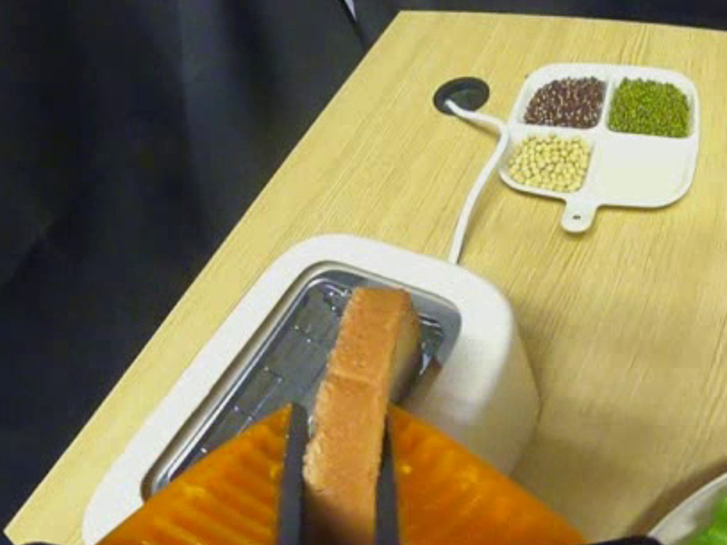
The bread slice at pixel [361, 413] is at a depth of 133 mm.
The distance from the camera to the spot at [86, 431] comes out to 462 mm.
Of the toaster at pixel [495, 368] and the spot at [567, 374], the shallower in depth is the toaster at pixel [495, 368].
Seen from the camera, the spot at [359, 224] lies at a depth of 505 mm.
Between the spot at [651, 84] and the spot at [420, 538], the one lying at greater depth is the spot at [651, 84].
